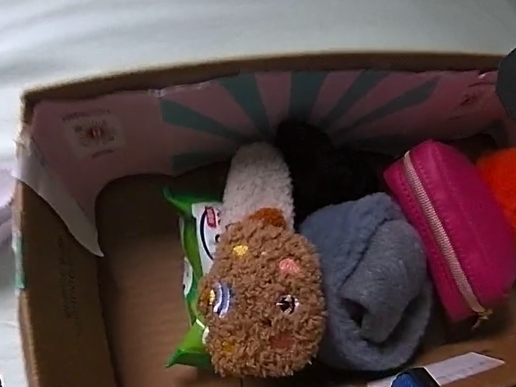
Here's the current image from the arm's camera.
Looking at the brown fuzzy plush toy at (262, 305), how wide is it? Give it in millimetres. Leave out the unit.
46

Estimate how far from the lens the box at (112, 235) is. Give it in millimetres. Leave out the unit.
272

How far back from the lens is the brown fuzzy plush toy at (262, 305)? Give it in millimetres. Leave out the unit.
183

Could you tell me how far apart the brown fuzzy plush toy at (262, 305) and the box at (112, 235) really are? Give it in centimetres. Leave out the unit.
12.1

